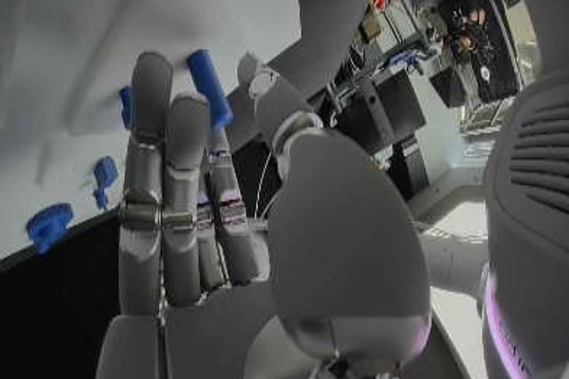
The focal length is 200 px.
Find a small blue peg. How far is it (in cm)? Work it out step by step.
Pixel: (207, 86)
Opposite edges: (194, 51), (225, 126)
Size in the image = √((225 − 194)² + (126 − 51)²) = 81 px
True size ≈ 4.7 cm
Depth = focal length × true size / size in the image = 200 × 4.7 / 81 = 11.6 cm
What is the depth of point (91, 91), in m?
0.082
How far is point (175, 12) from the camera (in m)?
0.082
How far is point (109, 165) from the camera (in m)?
0.141
